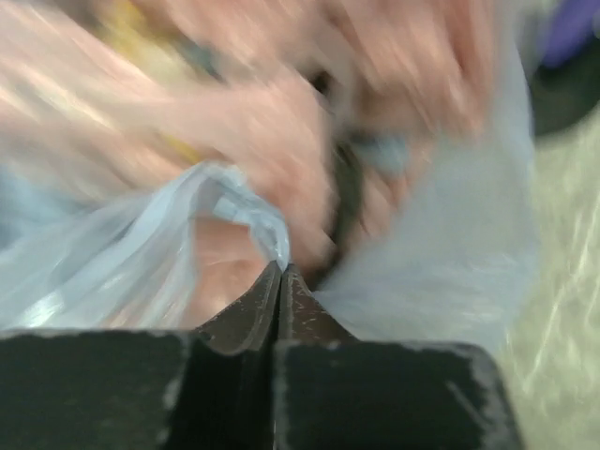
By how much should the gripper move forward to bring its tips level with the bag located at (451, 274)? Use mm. Along the tool axis, the bag located at (451, 274) sits beyond the tool tip by 107 millimetres.
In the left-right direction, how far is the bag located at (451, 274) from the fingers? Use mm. Laterally, the bag located at (451, 274) lies away from the gripper tips by 149 millimetres to the right.
